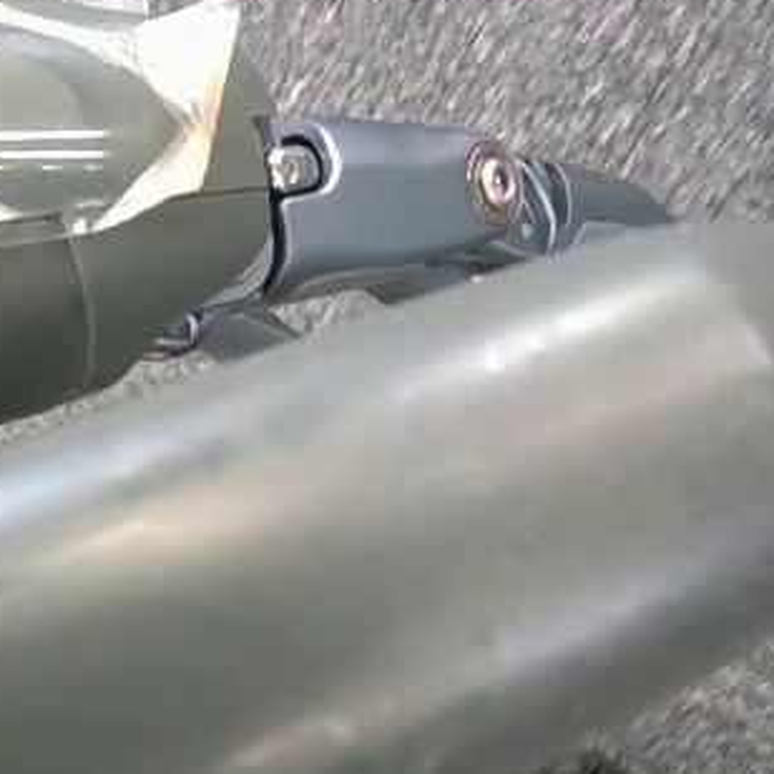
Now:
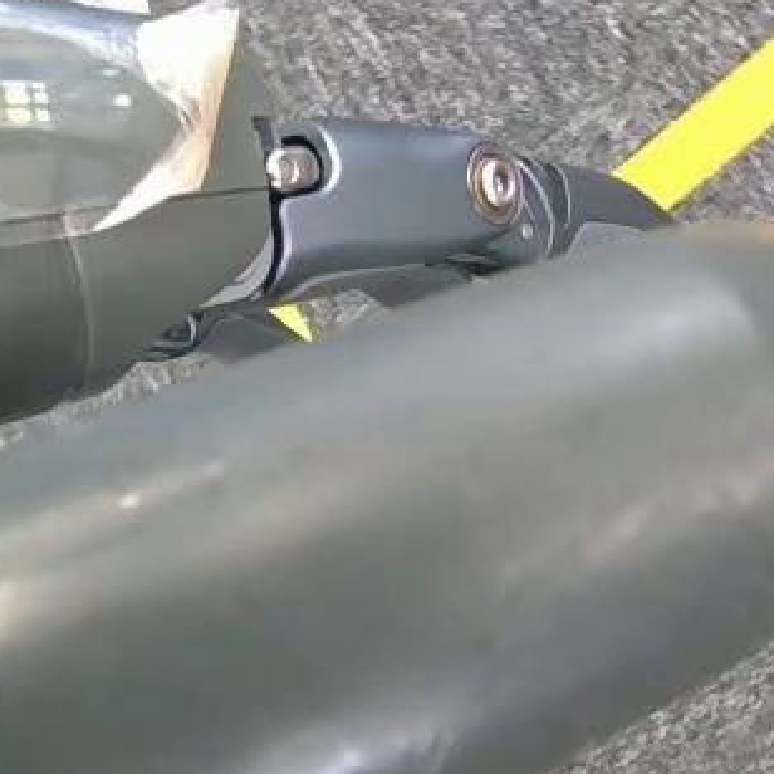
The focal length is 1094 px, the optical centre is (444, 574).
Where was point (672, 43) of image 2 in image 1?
out of view
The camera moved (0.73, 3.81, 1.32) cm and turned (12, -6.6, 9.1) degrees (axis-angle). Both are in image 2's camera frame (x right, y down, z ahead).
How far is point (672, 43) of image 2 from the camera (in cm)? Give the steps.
Same point in image 1: out of view, so can't triangulate
Depth ≈ 42.0 cm
